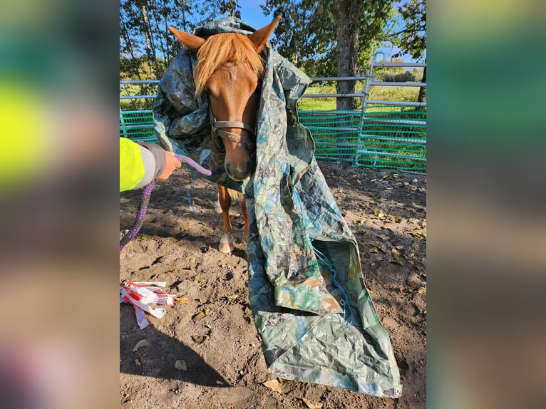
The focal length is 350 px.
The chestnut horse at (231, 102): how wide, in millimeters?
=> It measures about 361 millimeters.
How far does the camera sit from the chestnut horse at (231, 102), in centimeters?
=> 201.8 centimeters.
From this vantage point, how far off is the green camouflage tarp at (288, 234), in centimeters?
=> It's roughly 191.9 centimeters from the lens.
